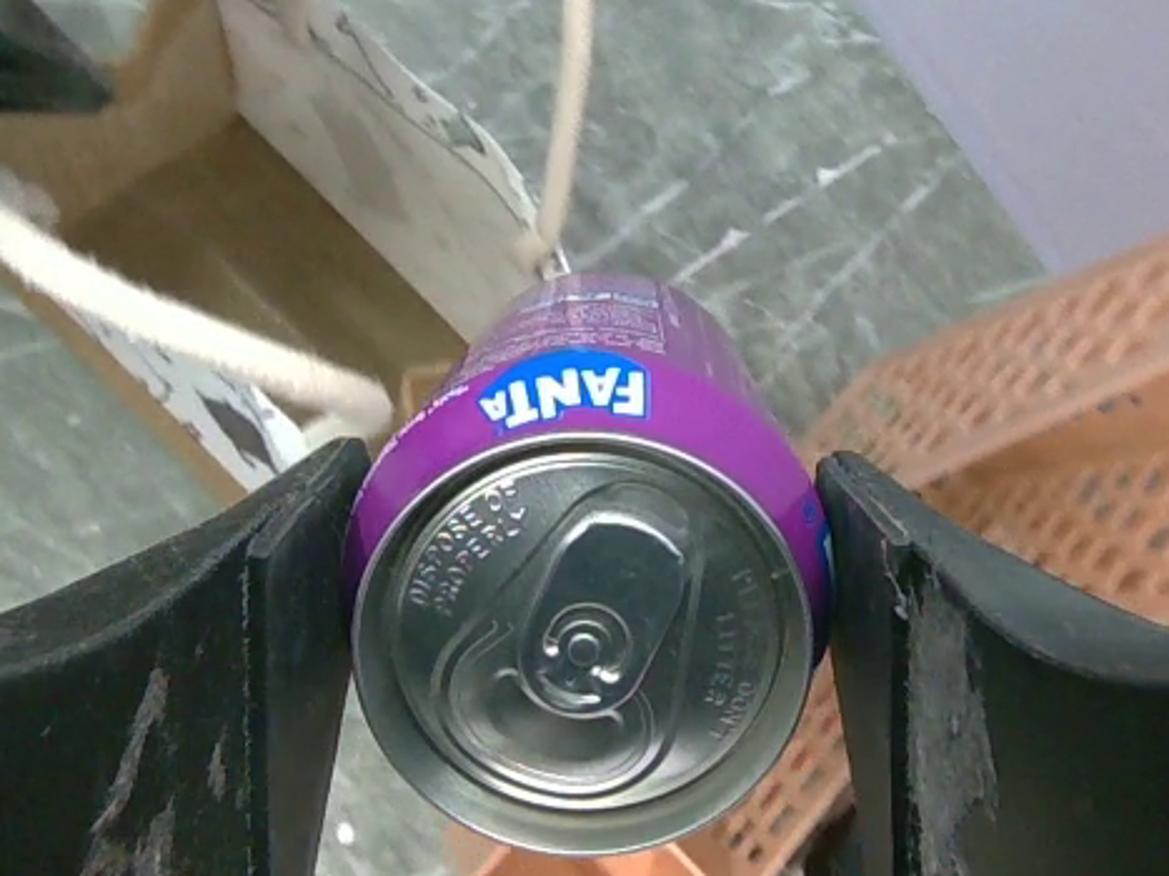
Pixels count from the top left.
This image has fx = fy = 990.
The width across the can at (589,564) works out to 59mm.
